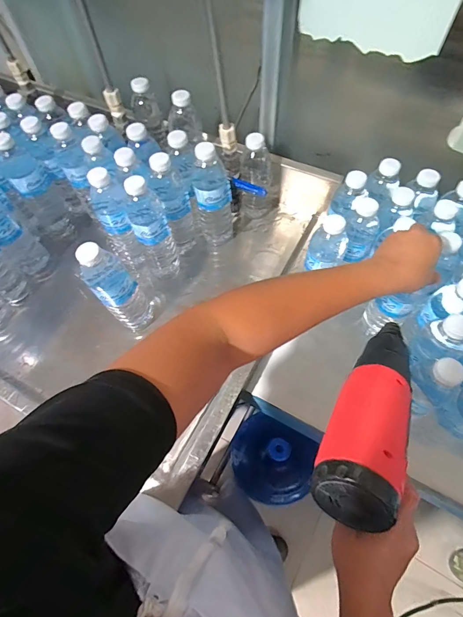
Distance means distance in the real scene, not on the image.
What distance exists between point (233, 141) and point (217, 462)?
1.043 m

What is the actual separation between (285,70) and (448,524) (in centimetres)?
144.8

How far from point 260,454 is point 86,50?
1160mm

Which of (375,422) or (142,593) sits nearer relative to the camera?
(142,593)

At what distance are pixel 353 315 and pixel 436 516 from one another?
40.78 inches

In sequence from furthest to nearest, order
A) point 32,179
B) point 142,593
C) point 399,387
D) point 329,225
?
point 32,179
point 329,225
point 399,387
point 142,593

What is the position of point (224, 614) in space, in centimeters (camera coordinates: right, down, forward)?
(-0.5, 20.5, 23.1)

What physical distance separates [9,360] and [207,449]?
40.3cm

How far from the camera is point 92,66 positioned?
2.983 ft

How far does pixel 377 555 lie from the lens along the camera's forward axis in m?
0.318

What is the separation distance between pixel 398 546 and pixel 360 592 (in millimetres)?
56

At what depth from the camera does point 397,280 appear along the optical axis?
0.392 m

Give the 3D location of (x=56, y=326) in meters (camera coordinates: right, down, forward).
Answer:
(-0.392, 0.040, 0.775)

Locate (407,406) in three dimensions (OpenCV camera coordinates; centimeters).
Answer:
(17.6, 9.9, 34.5)

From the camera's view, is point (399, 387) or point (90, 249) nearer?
point (399, 387)

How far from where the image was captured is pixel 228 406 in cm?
54.5

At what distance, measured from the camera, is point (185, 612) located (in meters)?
0.202

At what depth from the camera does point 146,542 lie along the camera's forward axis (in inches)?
10.27

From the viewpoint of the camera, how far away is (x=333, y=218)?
51.0cm

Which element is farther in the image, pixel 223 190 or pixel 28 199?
pixel 28 199

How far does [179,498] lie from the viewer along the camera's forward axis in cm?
48.2

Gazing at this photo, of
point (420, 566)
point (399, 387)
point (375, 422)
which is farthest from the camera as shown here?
point (420, 566)

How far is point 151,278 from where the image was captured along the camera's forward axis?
2.211ft
